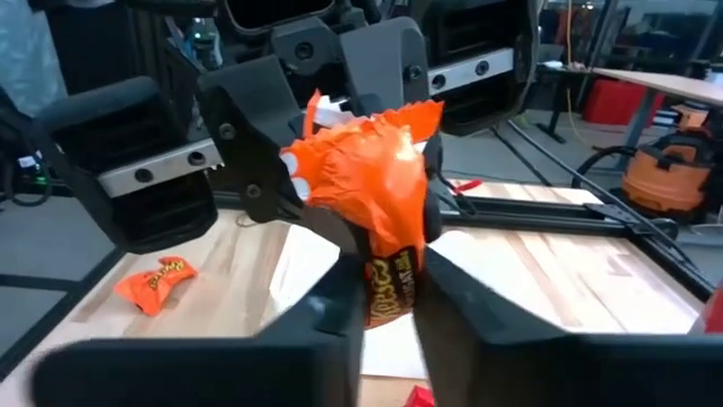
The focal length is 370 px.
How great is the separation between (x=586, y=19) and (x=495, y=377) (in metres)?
5.065

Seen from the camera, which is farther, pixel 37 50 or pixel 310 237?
pixel 37 50

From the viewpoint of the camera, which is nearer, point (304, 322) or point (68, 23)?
point (304, 322)

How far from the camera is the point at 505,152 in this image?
341.8 cm

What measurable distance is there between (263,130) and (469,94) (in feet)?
0.348

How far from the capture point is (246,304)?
0.390m

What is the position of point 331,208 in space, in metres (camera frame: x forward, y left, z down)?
(0.081, 0.006, 0.002)

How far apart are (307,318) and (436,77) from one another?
0.410 ft

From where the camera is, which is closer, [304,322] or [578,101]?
[304,322]

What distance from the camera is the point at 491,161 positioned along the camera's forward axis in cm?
315.5

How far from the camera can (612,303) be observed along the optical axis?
1.451 ft

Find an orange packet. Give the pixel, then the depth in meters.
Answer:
(367, 180), 0.078 meters

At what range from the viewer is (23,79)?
2.341 metres

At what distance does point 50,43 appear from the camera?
8.100 feet

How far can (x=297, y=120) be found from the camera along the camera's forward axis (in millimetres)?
112

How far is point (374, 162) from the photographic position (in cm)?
7.9

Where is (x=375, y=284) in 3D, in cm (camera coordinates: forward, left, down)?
(8.7, -0.4, 1.9)

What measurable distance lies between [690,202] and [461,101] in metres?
3.044
